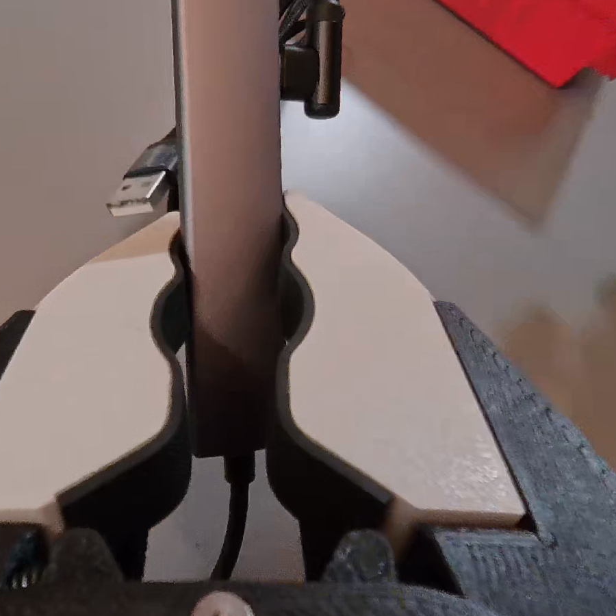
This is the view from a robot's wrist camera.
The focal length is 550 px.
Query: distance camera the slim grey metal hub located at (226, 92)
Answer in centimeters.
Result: 10.5
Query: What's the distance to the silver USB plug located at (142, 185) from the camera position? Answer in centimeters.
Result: 15.9
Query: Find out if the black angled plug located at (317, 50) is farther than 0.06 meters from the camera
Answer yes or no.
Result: yes
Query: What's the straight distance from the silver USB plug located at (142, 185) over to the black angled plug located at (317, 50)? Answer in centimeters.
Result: 6.9
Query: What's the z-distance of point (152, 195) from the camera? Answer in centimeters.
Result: 15.5
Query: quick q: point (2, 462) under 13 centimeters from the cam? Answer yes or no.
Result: yes
